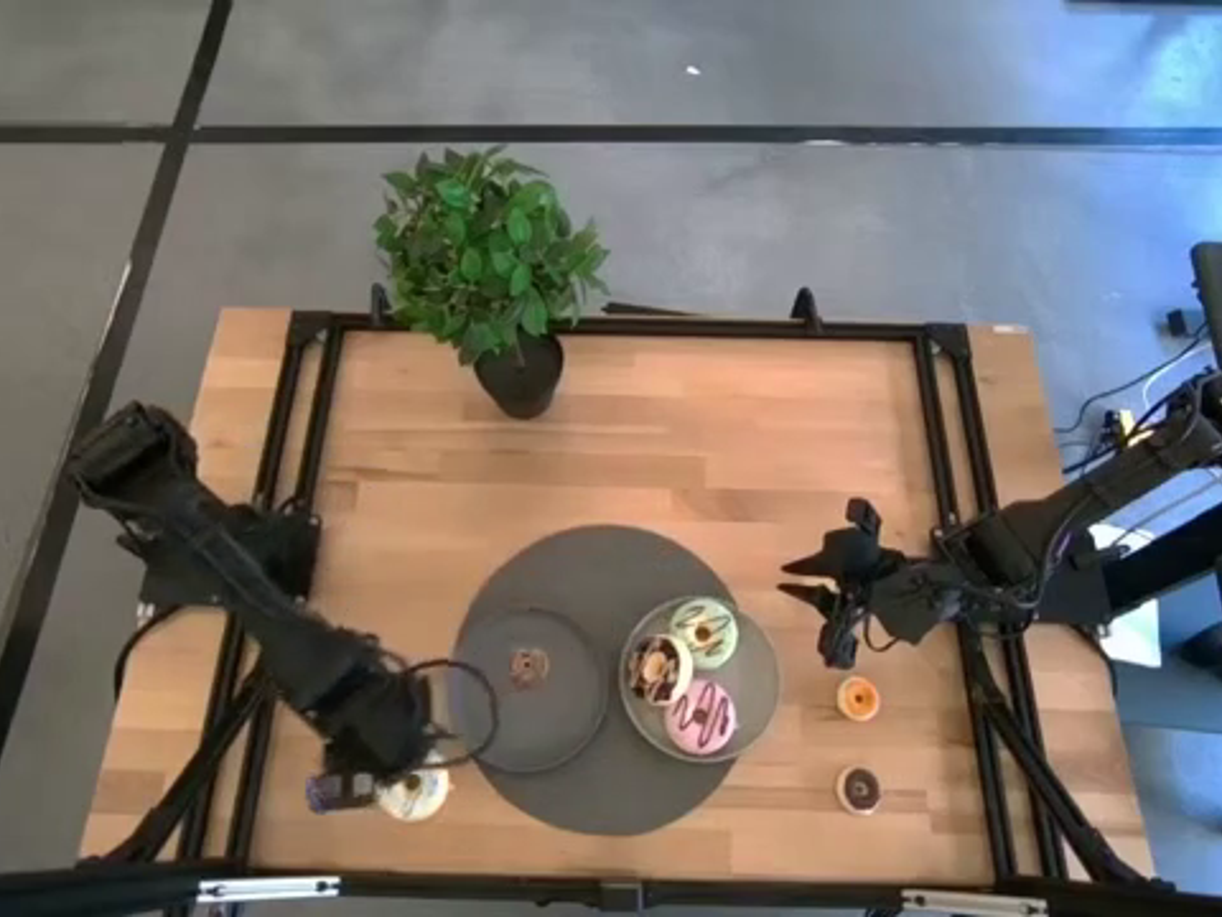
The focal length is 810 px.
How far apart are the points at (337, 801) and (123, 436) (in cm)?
40.0
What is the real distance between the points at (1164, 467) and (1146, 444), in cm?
2.4
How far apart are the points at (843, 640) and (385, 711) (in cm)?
45.1
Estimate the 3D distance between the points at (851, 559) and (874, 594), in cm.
4.8
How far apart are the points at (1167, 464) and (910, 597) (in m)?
0.25
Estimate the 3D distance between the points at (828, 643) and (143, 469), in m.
0.65
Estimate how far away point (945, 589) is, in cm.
71.2
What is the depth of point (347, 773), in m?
0.81
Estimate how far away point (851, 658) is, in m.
0.83
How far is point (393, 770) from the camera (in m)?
0.74
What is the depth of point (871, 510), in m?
0.89
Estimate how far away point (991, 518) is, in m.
0.76
